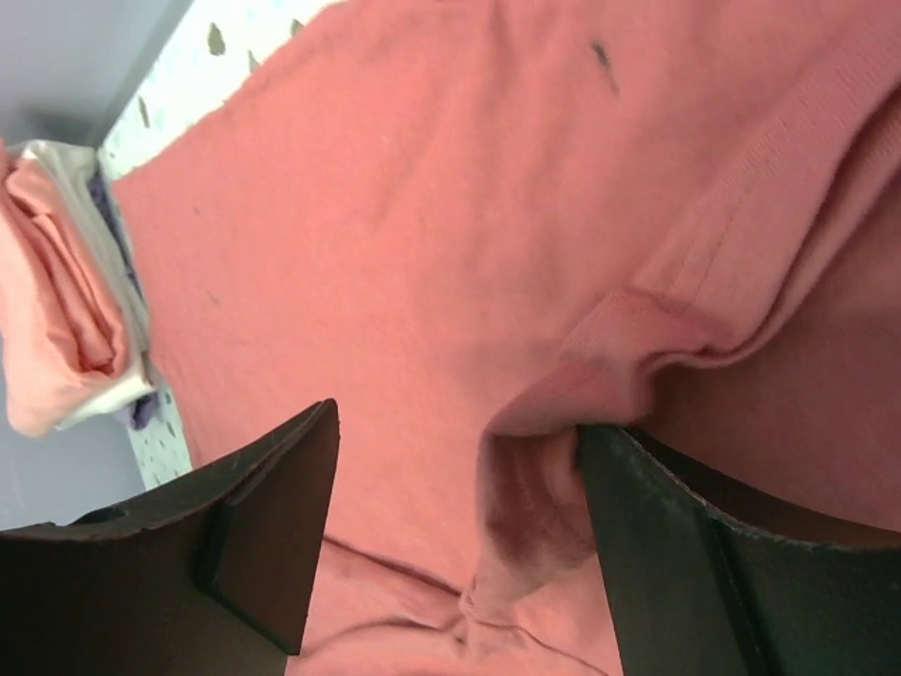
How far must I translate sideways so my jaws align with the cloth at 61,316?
left: 30.8 cm
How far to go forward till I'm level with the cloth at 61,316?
about 20.6 cm
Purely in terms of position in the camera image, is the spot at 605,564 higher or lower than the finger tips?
lower
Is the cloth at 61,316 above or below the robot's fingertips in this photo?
above
